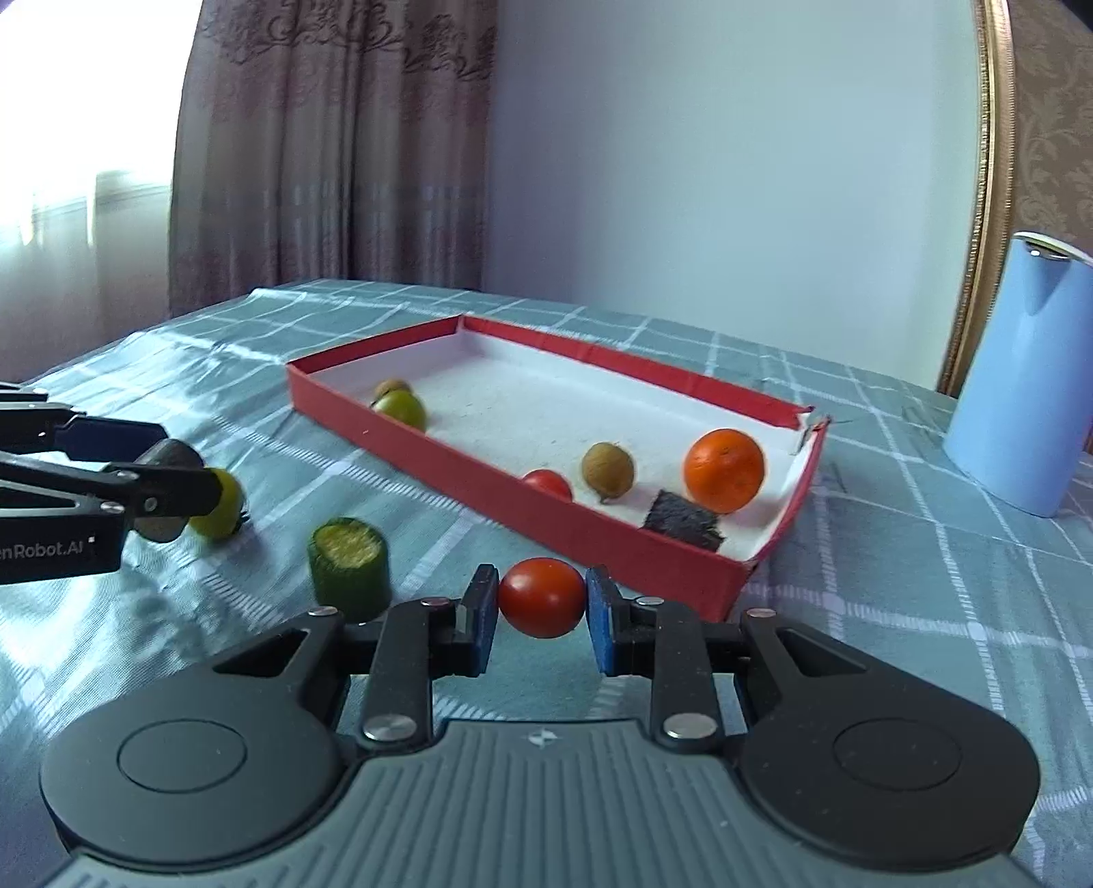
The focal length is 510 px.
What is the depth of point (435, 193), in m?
1.224
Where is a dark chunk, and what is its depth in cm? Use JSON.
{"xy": [684, 522], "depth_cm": 19.9}
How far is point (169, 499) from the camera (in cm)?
14.2
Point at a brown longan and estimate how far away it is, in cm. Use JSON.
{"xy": [606, 468], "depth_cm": 25.8}
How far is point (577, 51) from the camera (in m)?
1.001
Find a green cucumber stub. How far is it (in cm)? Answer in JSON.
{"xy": [347, 563], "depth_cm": 17.6}
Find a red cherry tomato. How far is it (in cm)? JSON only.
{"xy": [540, 598], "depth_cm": 12.6}
